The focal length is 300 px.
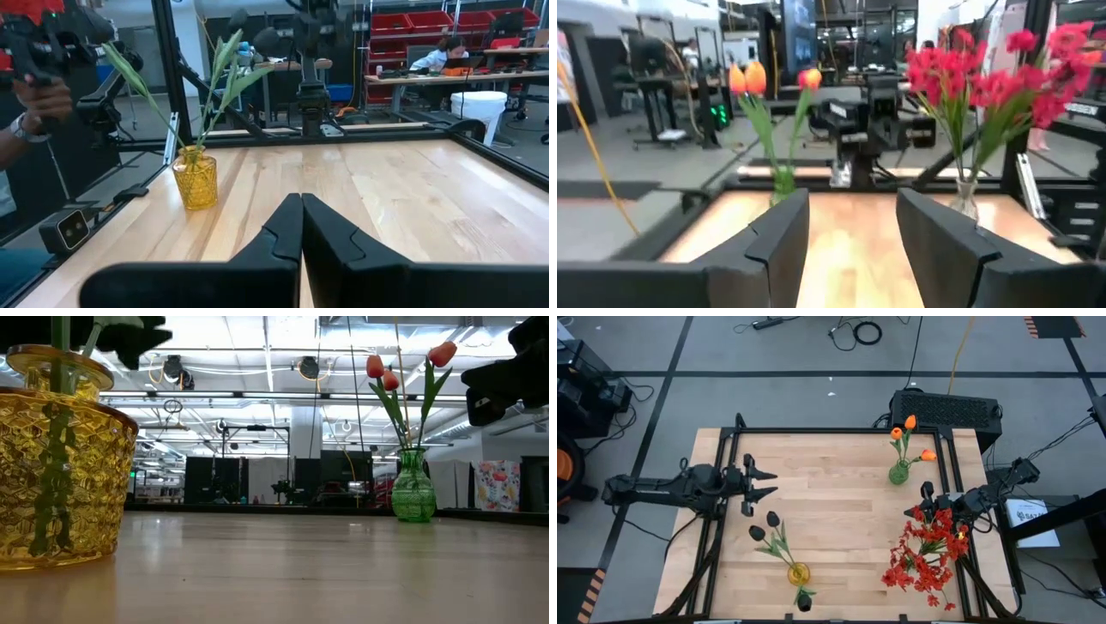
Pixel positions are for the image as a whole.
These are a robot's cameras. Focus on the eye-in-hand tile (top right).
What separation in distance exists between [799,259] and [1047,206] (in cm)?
84.9

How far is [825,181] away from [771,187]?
14.8cm

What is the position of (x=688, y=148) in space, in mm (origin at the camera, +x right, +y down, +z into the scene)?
(-2065, -78, 4214)

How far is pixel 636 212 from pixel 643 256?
2.408 meters

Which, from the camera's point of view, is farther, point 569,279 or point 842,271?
point 842,271

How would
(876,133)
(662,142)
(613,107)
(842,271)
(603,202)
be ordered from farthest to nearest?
1. (613,107)
2. (662,142)
3. (603,202)
4. (876,133)
5. (842,271)

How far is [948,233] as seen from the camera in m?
0.070

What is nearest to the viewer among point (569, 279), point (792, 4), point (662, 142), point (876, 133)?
point (569, 279)

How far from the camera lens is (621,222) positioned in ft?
7.687

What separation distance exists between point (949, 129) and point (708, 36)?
562.6 cm

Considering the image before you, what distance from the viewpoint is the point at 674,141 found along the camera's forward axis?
4.306 m

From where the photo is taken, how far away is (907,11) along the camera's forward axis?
4.239 meters

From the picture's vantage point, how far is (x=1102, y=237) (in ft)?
2.371

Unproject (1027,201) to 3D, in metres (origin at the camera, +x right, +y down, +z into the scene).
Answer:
(0.432, 0.104, 0.649)

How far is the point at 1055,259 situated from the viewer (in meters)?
0.500

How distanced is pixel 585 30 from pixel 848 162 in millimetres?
6324

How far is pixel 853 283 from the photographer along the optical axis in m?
0.458

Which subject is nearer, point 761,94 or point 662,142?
point 761,94

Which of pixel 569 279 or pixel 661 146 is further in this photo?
pixel 661 146

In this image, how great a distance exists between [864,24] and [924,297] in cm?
405.7

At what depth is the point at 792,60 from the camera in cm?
129.8

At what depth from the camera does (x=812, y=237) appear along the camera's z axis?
57.8cm

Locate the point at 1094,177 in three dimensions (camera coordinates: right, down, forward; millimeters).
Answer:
(658, 59, 740)
